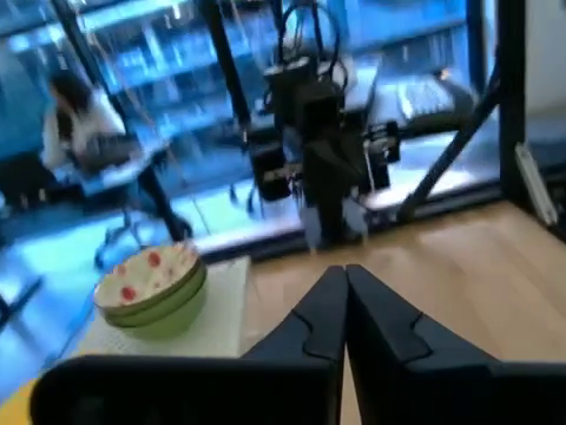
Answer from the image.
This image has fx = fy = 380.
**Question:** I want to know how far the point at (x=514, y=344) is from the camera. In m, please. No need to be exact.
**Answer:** 0.46 meters

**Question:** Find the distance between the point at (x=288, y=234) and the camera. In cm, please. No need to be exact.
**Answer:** 82 centimeters

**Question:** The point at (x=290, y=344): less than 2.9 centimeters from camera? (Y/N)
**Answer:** N

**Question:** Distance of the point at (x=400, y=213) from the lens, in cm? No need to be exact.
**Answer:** 76 centimeters

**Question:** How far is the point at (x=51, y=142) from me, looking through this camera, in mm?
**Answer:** 2323 millimeters

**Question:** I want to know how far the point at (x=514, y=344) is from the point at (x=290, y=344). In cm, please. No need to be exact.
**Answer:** 52 centimeters

